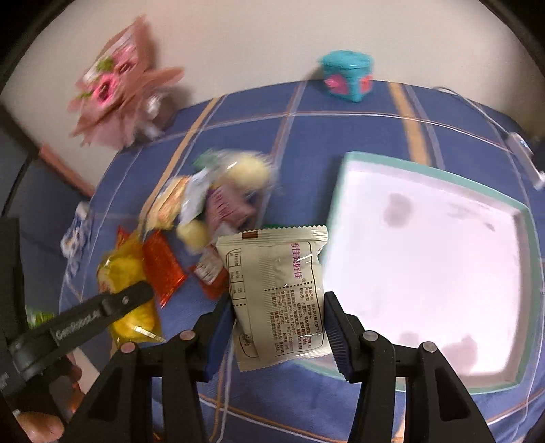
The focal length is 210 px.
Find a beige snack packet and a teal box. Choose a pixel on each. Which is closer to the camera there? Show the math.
Beige snack packet: pixel (278, 293), depth ~ 10.0 cm
Teal box: pixel (347, 80), depth ~ 26.2 cm
Compare the depths: 10.0 < 26.2
Closer to the camera: beige snack packet
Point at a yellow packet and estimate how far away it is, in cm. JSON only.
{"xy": [119, 273], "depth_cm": 14.7}
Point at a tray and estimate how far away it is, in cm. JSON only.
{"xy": [344, 170], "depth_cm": 21.0}
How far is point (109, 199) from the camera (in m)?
0.418
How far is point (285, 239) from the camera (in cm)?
10.8
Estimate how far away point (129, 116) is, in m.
0.319
